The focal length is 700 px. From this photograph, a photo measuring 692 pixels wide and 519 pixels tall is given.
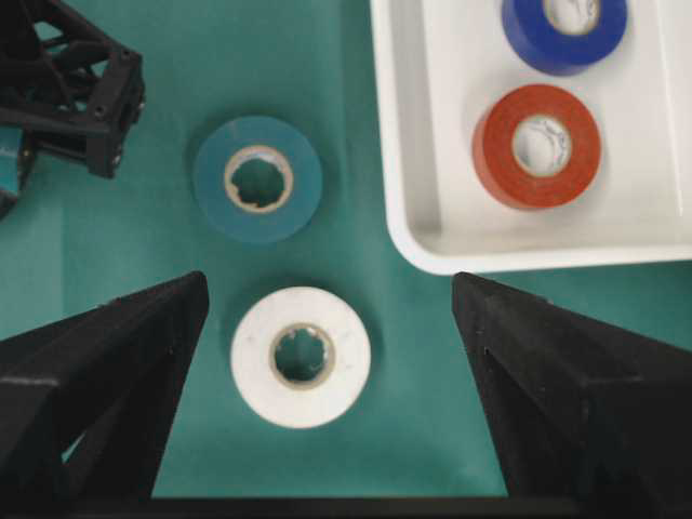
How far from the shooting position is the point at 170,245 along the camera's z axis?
384mm

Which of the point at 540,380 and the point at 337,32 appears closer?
the point at 540,380

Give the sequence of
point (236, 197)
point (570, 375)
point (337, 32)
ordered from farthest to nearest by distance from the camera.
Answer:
point (337, 32)
point (236, 197)
point (570, 375)

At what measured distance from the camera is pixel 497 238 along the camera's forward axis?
412 mm

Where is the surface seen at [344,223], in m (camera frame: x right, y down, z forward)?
(0.002, -0.027, 0.401)

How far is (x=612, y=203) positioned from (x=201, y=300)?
1.104ft

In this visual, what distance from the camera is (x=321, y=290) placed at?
38.0 centimetres

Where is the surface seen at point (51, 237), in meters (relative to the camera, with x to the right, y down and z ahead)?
(-0.155, -0.018, 0.375)

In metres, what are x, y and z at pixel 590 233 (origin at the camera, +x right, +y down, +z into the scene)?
(0.151, -0.023, 0.424)

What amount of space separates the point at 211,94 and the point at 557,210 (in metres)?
0.214

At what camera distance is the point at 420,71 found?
41.8cm

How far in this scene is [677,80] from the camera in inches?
17.42

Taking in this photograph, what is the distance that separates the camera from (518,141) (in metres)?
0.413

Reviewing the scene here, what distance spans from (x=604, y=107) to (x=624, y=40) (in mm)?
47

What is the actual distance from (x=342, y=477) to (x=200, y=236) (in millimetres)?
154

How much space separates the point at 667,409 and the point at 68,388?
7.6 centimetres

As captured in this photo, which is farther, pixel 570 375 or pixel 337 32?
pixel 337 32

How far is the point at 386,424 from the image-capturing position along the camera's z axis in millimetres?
394

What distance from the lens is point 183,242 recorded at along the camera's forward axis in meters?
0.385

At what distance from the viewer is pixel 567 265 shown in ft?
1.247

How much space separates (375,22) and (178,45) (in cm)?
11.1

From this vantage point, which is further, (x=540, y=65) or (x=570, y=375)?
(x=540, y=65)

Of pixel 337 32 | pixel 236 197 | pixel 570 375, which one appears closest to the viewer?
pixel 570 375
